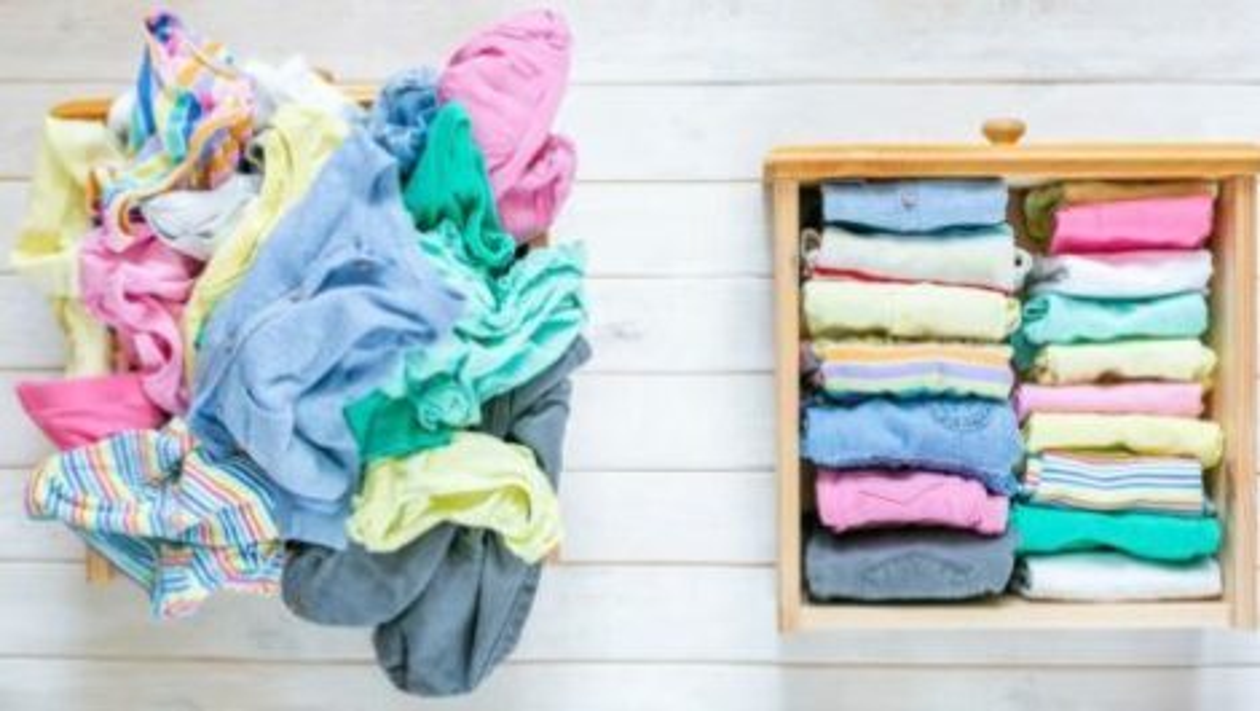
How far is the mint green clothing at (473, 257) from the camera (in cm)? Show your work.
Edges: (458, 101), (366, 460)
True span ≈ 29.7 cm
Span in pixels = sqrt((458 - 366)^2 + (460 - 101)^2) = 371 px
Focal length ≈ 1400 px
Depth = focal length * true span / span in pixels = 1400 * 29.7 / 371 = 112.1 cm
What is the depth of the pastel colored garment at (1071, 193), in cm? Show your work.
Edges: (1023, 232), (1215, 182)
True span ≈ 17.1 cm
Span in pixels = sqrt((1215 - 1023)^2 + (232 - 182)^2) = 198 px
Depth = focal length * true span / span in pixels = 1400 * 17.1 / 198 = 120.9 cm
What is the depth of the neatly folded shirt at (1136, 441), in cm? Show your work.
Edges: (1023, 429), (1222, 445)
True span ≈ 17.1 cm
Span in pixels = sqrt((1222 - 1023)^2 + (445 - 429)^2) = 200 px
Depth = focal length * true span / span in pixels = 1400 * 17.1 / 200 = 119.7 cm
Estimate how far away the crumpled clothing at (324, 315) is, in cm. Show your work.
Edges: (372, 136), (219, 449)
True span ≈ 26.6 cm
Span in pixels = sqrt((372 - 219)^2 + (449 - 136)^2) = 348 px
Depth = focal length * true span / span in pixels = 1400 * 26.6 / 348 = 107.0 cm
